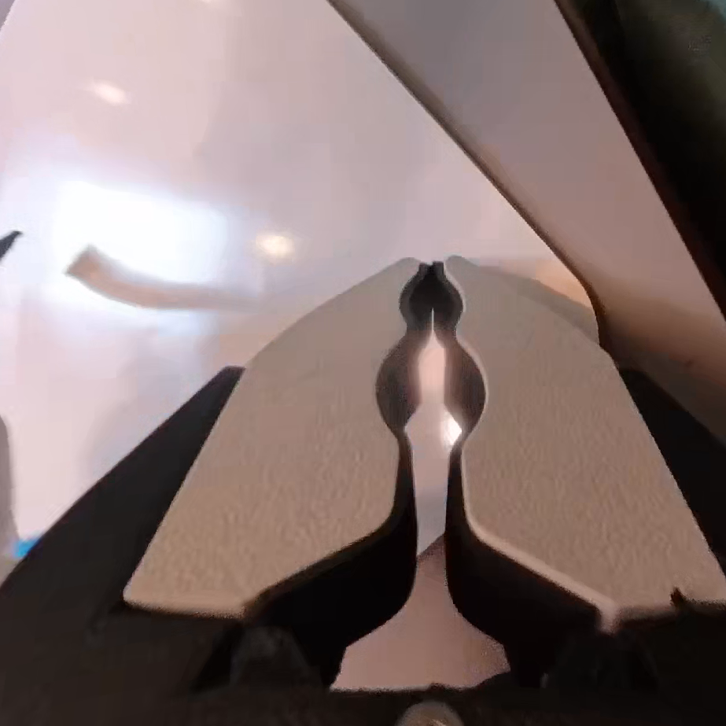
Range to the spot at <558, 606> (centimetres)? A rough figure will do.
~7 centimetres
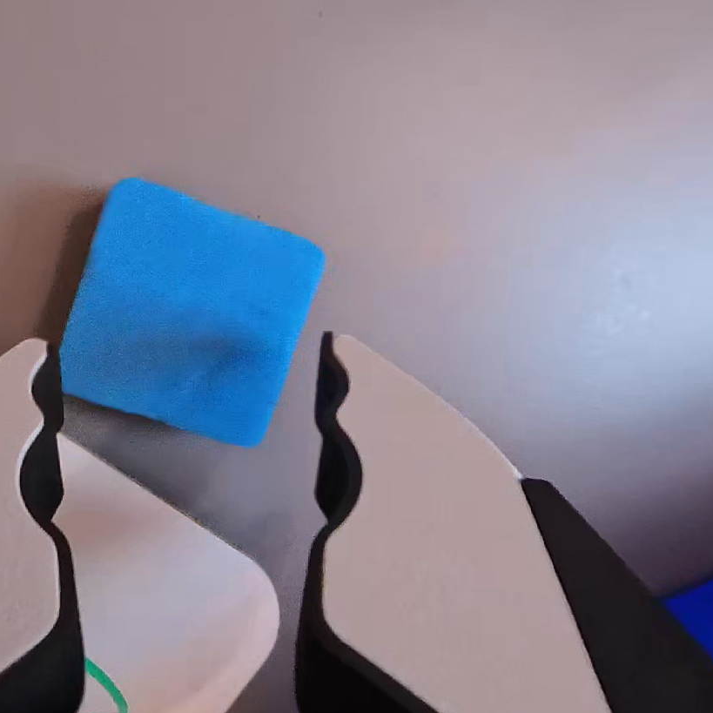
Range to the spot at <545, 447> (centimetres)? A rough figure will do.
~21 centimetres
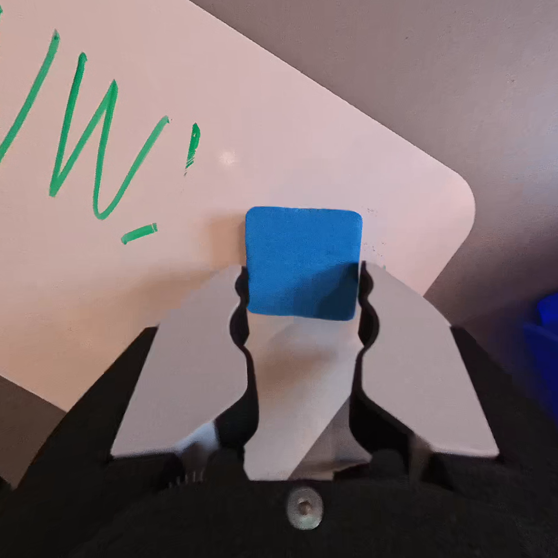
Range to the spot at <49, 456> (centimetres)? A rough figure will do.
~6 centimetres
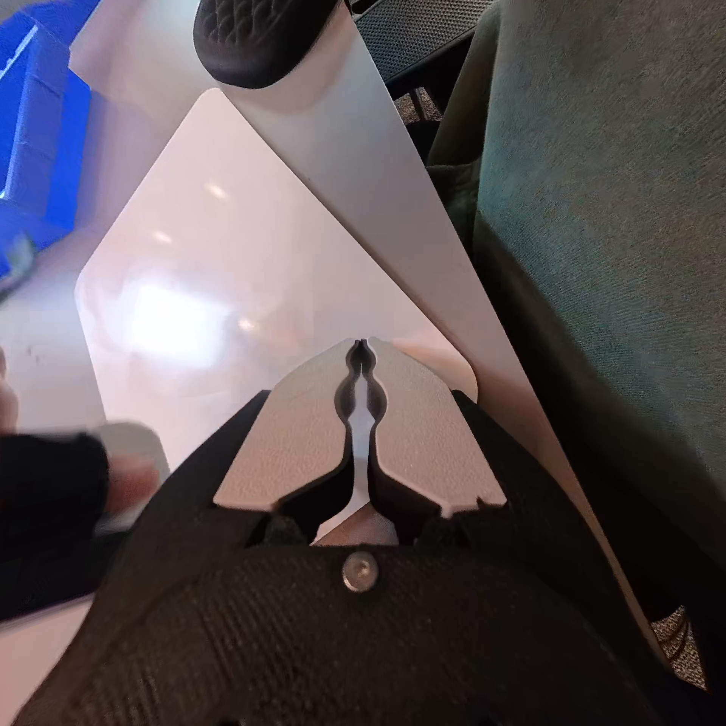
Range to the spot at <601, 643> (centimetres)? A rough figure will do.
~4 centimetres
